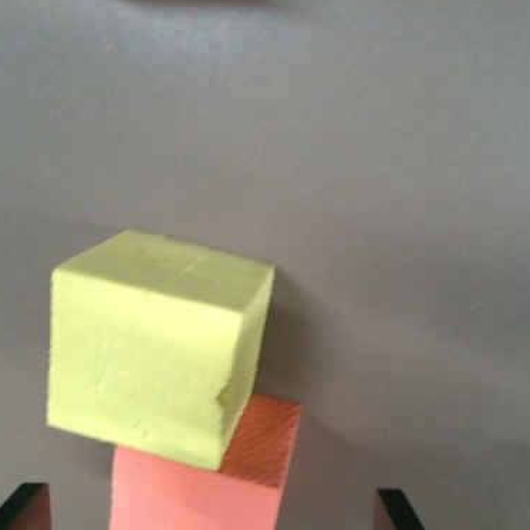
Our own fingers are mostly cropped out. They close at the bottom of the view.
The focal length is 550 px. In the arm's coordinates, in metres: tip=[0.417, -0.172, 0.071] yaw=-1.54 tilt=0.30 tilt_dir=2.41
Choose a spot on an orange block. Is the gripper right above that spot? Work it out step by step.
Orange block: pixel (201, 510)
Going straight down, the gripper lands at: (237, 456)
Error right in the image ≈ -0.012 m
Error up in the image ≈ -0.018 m
Image right, in the arm's axes = (cos(yaw), sin(yaw)) = (cos(-1.54), sin(-1.54)) = (0.031, -1.000)
Image up, in the arm's axes = (-sin(yaw), cos(yaw)) = (1.000, 0.031)
Move = error right × image right + error up × image up = -0.012 × (0.031, -1.000) + (-0.018) × (1.000, 0.031) = (-0.018, 0.011) m
Goal = tip + move = (0.417, -0.172) + (-0.018, 0.011) = (0.399, -0.161) m
Distance to move = √((-0.018)² + 0.011²) = 0.021 m
Lined up (within 0.02 m)? 0.021 ≥ 0.02, so no
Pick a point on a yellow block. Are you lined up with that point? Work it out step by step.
Yellow block: pixel (155, 348)
Going straight down, the gripper lands at: (237, 456)
Error right in the image ≈ -0.022 m
Error up in the image ≈ 0.045 m
Image right, in the arm's axes = (cos(yaw), sin(yaw)) = (cos(-1.54), sin(-1.54)) = (0.031, -1.000)
Image up, in the arm's axes = (-sin(yaw), cos(yaw)) = (1.000, 0.031)
Move = error right × image right + error up × image up = -0.022 × (0.031, -1.000) + 0.045 × (1.000, 0.031) = (0.044, 0.023) m
Goal = tip + move = (0.417, -0.172) + (0.044, 0.023) = (0.461, -0.149) m
Distance to move = √(0.044² + 0.023²) = 0.050 m
Lined up (within 0.02 m)? 0.050 ≥ 0.02, so no
